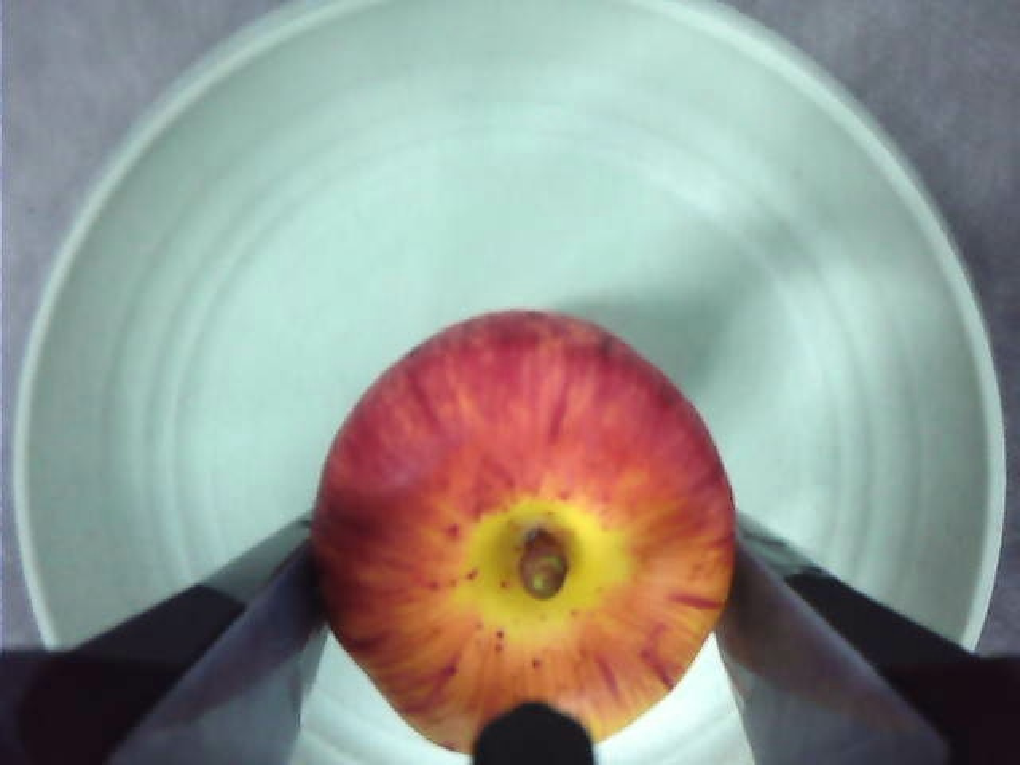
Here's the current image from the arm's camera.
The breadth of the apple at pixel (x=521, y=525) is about 6.3 cm.
